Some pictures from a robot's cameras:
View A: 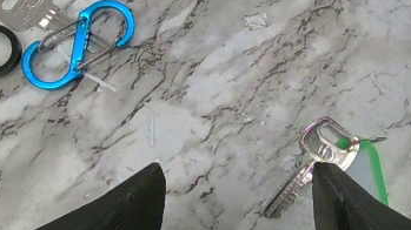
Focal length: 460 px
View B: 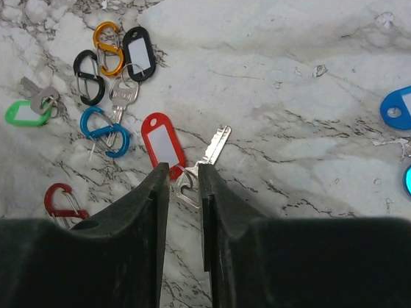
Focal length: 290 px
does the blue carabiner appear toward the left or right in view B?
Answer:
right
